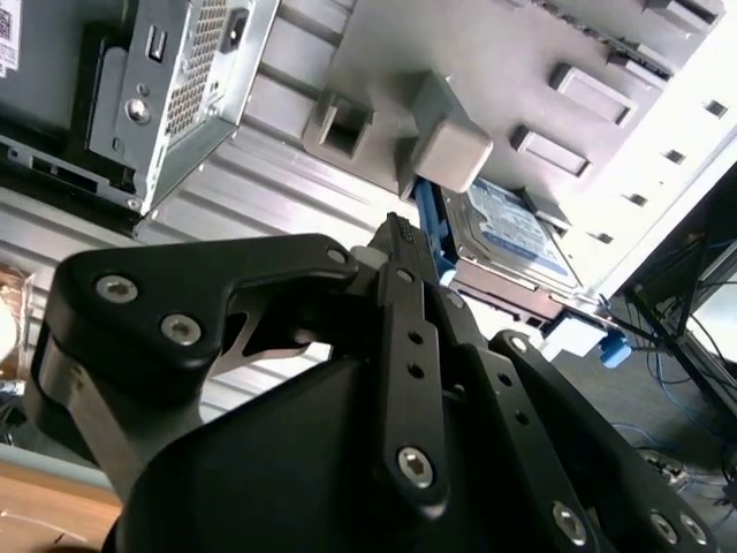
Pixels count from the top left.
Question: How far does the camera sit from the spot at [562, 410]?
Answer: 10.0 cm

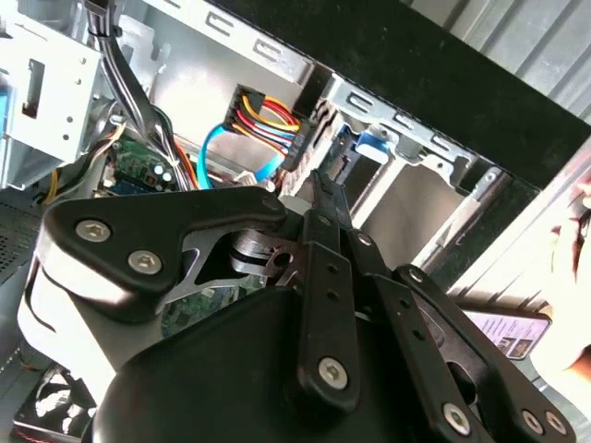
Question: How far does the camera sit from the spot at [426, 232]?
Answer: 25.3 cm

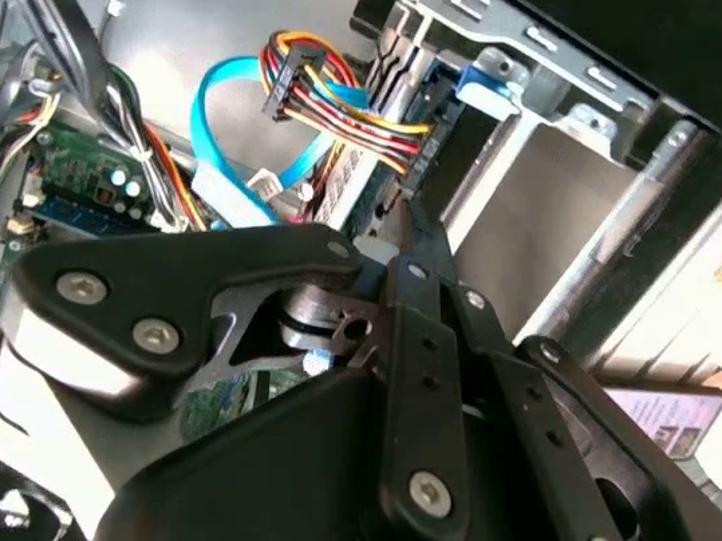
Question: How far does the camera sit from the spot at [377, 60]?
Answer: 26.4 cm

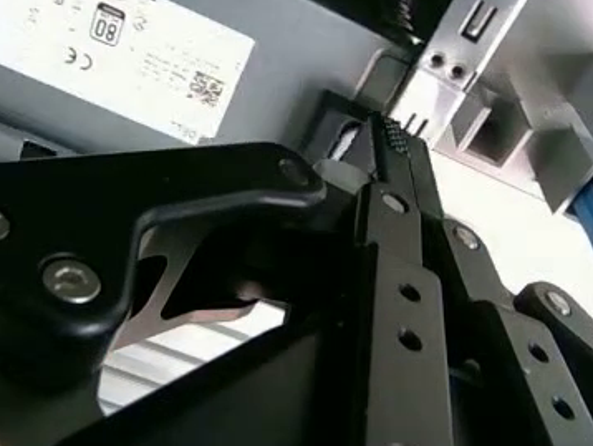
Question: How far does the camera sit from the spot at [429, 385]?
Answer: 7.7 cm

